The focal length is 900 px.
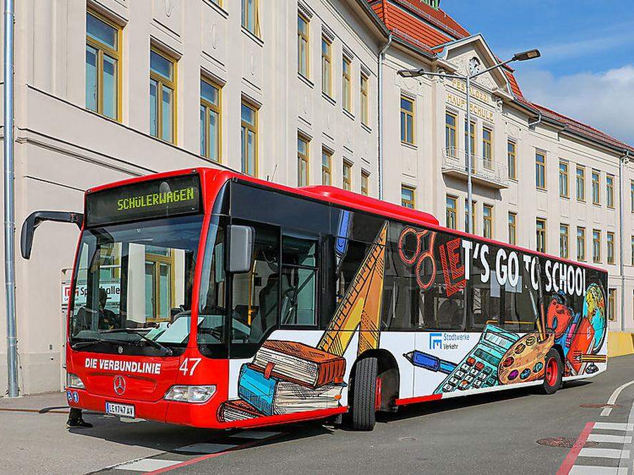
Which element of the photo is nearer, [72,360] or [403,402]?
[72,360]

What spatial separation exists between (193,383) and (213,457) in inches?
36.3

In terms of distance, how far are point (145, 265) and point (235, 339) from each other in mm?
1314

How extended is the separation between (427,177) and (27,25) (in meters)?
23.9

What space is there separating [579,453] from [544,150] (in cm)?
3996

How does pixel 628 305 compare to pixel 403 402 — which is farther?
pixel 628 305

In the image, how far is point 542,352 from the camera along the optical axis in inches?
726

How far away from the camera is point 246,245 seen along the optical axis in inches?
360

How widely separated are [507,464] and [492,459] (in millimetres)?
280

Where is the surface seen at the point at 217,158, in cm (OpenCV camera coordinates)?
(-251, -198, 2266)

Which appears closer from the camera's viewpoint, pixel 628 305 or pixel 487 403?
pixel 487 403

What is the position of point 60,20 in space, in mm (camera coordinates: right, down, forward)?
(-4667, -3956, 16486)

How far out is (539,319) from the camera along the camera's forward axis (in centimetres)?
1818

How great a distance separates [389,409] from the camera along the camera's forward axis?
41.5 feet

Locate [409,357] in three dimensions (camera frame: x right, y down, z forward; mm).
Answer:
(1355, 1761, 13105)

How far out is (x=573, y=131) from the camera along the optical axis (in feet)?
165

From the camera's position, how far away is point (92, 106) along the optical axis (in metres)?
17.7

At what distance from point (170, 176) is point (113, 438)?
3.28 m

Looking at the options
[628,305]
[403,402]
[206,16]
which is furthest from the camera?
[628,305]

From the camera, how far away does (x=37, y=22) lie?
16.1m

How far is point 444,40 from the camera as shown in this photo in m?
41.9

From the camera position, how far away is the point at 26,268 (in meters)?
15.6

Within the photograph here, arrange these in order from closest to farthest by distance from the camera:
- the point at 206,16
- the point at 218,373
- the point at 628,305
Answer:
the point at 218,373 → the point at 206,16 → the point at 628,305
